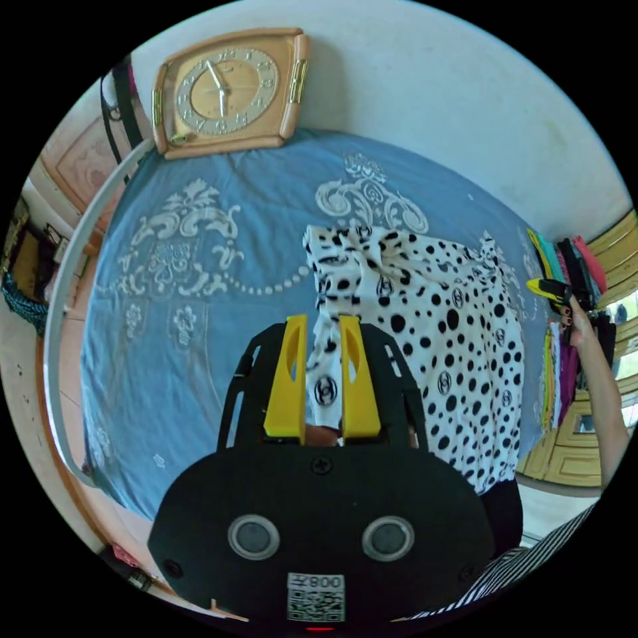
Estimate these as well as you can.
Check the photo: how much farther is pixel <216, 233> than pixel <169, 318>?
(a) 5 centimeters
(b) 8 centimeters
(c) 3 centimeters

a

